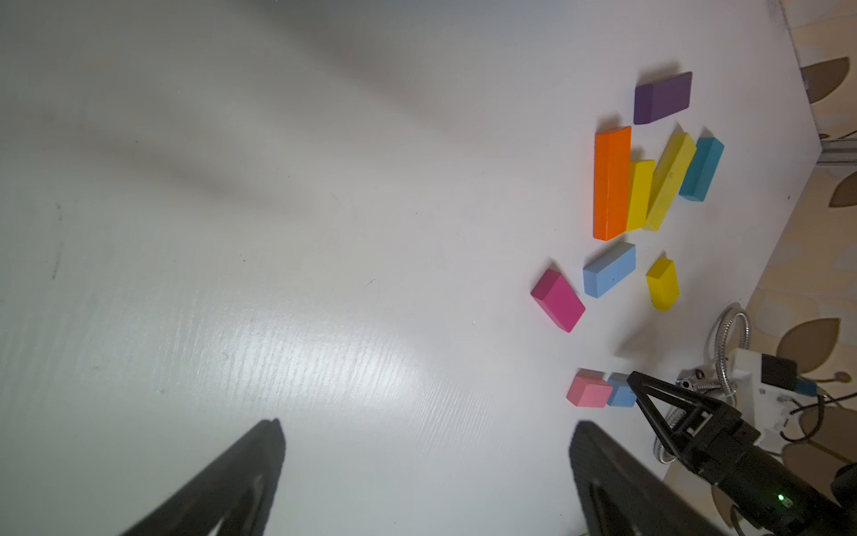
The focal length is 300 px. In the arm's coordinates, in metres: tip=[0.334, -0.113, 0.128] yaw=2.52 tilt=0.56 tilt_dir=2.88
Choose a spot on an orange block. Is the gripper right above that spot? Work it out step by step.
Orange block: pixel (614, 140)
Where the gripper would land: (338, 306)
Gap right in the image ≈ 0.229 m
Gap up in the image ≈ 0.100 m
Image right, in the arm's axes = (cos(yaw), sin(yaw)) = (cos(2.52), sin(2.52)) = (-0.813, 0.582)
Image up, in the arm's axes = (-sin(yaw), cos(yaw)) = (-0.582, -0.813)
Move = gap right · image right + gap up · image up = 0.229 · (-0.813, 0.582) + 0.100 · (-0.582, -0.813) = (-0.244, 0.052) m
New position = tip + move = (0.334, -0.113) + (-0.244, 0.052) = (0.090, -0.061) m
Length of the move = √((-0.244)² + 0.052²) = 0.249 m
Lined up (within 0.02 m)? 0.249 ≥ 0.02, so no
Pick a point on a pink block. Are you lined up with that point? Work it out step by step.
Pink block: pixel (555, 295)
Where the gripper would land: (338, 306)
Gap right in the image ≈ 0.182 m
Gap up in the image ≈ -0.021 m, after correcting for the viewing angle (in raw pixels, the point is above the landing spot)
Image right, in the arm's axes = (cos(yaw), sin(yaw)) = (cos(2.52), sin(2.52)) = (-0.813, 0.582)
Image up, in the arm's axes = (-sin(yaw), cos(yaw)) = (-0.582, -0.813)
Move = gap right · image right + gap up · image up = 0.182 · (-0.813, 0.582) + (-0.021) · (-0.582, -0.813) = (-0.136, 0.123) m
New position = tip + move = (0.334, -0.113) + (-0.136, 0.123) = (0.198, 0.010) m
Length of the move = √((-0.136)² + 0.123²) = 0.183 m
Lined up (within 0.02 m)? 0.183 ≥ 0.02, so no
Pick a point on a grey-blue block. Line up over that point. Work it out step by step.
Grey-blue block: pixel (614, 265)
Where the gripper would land: (338, 306)
Gap right in the image ≈ 0.261 m
Gap up in the image ≈ -0.005 m, after correcting for the viewing angle (in raw pixels, the point is above the landing spot)
Image right, in the arm's axes = (cos(yaw), sin(yaw)) = (cos(2.52), sin(2.52)) = (-0.813, 0.582)
Image up, in the arm's axes = (-sin(yaw), cos(yaw)) = (-0.582, -0.813)
Move = gap right · image right + gap up · image up = 0.261 · (-0.813, 0.582) + (-0.005) · (-0.582, -0.813) = (-0.209, 0.156) m
New position = tip + move = (0.334, -0.113) + (-0.209, 0.156) = (0.125, 0.043) m
Length of the move = √((-0.209)² + 0.156²) = 0.261 m
Lined up before moving (within 0.02 m)? 0.261 ≥ 0.02, so no
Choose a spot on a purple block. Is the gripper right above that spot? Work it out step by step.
Purple block: pixel (662, 97)
Where the gripper would land: (338, 306)
Gap right in the image ≈ 0.283 m
Gap up in the image ≈ 0.135 m
Image right, in the arm's axes = (cos(yaw), sin(yaw)) = (cos(2.52), sin(2.52)) = (-0.813, 0.582)
Image up, in the arm's axes = (-sin(yaw), cos(yaw)) = (-0.582, -0.813)
Move = gap right · image right + gap up · image up = 0.283 · (-0.813, 0.582) + 0.135 · (-0.582, -0.813) = (-0.309, 0.055) m
New position = tip + move = (0.334, -0.113) + (-0.309, 0.055) = (0.025, -0.058) m
Length of the move = √((-0.309)² + 0.055²) = 0.314 m
Lined up (within 0.02 m)? 0.314 ≥ 0.02, so no
